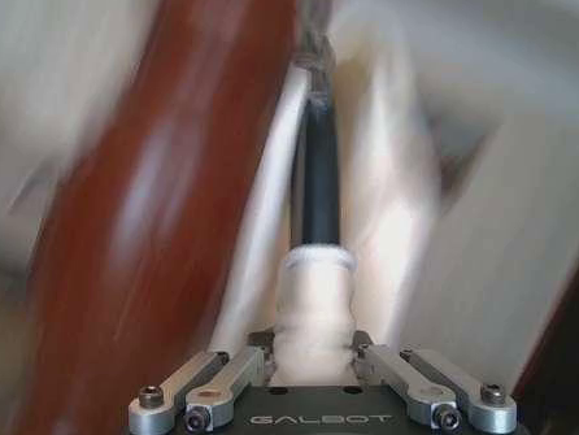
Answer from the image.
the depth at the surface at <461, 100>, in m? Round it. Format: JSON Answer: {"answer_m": 3.01}
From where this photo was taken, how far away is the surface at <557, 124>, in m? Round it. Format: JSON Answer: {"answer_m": 3.09}
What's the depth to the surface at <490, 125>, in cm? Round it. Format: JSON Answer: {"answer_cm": 304}
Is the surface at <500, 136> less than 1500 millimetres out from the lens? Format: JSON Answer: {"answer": false}
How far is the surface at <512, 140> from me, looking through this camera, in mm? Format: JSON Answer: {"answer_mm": 3057}
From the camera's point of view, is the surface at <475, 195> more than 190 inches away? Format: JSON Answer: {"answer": false}
